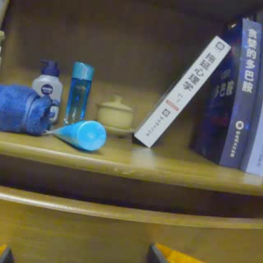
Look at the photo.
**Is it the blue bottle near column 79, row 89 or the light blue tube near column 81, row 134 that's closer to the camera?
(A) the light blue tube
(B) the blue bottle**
(A) the light blue tube

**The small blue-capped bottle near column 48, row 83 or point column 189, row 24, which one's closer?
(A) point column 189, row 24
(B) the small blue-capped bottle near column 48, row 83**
(B) the small blue-capped bottle near column 48, row 83

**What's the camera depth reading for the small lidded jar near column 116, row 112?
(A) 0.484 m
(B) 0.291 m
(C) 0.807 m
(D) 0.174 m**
(A) 0.484 m

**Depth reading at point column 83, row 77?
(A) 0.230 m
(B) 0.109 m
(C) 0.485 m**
(C) 0.485 m

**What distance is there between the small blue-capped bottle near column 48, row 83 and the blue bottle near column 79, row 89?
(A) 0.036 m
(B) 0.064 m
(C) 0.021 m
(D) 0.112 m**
(B) 0.064 m

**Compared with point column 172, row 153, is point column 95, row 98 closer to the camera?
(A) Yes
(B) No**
(B) No

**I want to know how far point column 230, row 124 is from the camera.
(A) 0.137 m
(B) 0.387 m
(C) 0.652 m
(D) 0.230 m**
(B) 0.387 m

